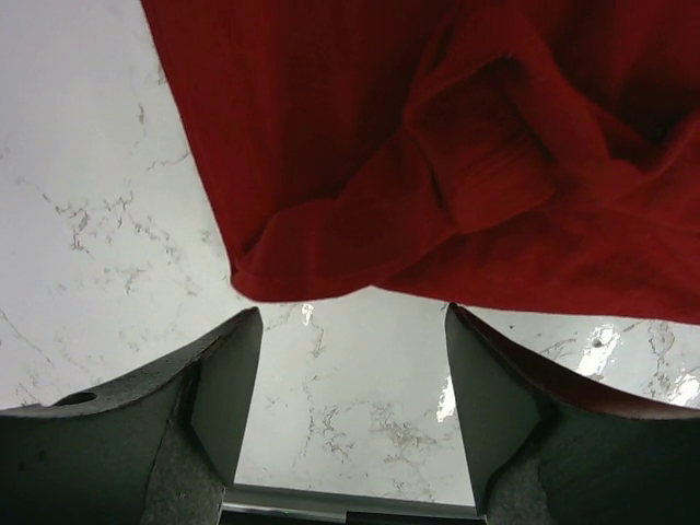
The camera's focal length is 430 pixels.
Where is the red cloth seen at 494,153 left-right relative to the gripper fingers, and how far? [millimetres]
Right 48 millimetres
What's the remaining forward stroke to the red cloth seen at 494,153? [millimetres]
38 millimetres
